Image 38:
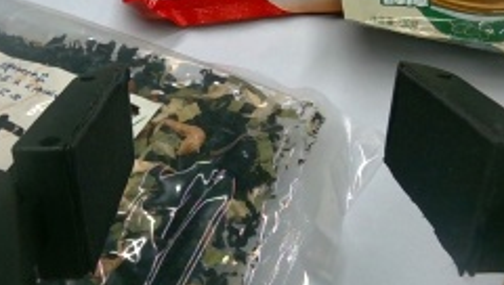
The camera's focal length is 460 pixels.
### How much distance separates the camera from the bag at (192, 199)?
0.159 metres.

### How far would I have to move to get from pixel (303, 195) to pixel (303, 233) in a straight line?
0.016 metres.

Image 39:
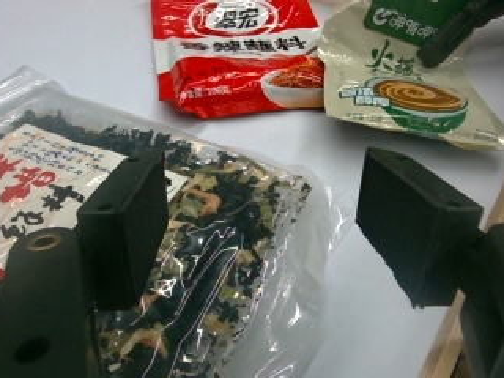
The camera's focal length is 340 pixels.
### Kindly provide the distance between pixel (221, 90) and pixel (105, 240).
0.184 metres.

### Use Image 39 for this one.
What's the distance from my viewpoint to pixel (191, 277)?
0.149 metres.

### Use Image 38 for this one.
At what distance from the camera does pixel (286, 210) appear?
0.169 metres.

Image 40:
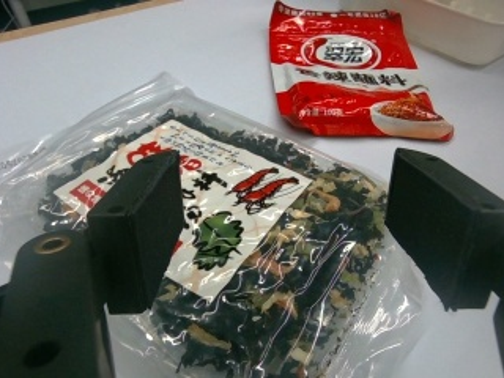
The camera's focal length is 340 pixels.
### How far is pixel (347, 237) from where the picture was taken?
0.189 metres.

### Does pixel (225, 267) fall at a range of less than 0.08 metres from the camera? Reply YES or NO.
NO.

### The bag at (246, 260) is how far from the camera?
0.172 metres.

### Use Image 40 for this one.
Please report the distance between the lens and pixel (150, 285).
0.084 metres.

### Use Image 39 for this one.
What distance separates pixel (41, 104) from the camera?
0.237 metres.

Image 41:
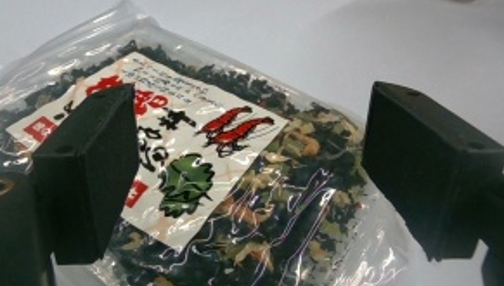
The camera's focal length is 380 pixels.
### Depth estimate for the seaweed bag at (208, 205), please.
0.173 metres.

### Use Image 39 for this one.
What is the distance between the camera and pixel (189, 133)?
0.237 metres.

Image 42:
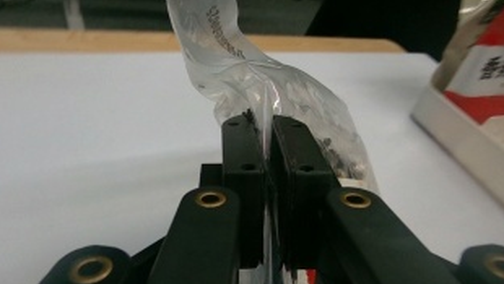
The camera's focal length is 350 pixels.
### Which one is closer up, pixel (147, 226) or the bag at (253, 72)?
The bag at (253, 72).

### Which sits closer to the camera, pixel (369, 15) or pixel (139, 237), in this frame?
Pixel (139, 237).

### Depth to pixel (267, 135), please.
0.118 metres.

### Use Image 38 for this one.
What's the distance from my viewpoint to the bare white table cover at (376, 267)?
0.174 metres.

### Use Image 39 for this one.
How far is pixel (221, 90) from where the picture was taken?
0.240 metres.

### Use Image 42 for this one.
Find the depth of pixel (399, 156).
0.403 metres.

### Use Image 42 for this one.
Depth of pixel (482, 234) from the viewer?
0.349 metres.

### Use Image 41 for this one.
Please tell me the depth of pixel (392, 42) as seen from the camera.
0.329 metres.

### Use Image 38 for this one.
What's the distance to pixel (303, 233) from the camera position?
0.166 metres.

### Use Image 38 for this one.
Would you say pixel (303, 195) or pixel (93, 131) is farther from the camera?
Pixel (303, 195).

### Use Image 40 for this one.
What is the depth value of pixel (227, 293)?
0.161 metres.

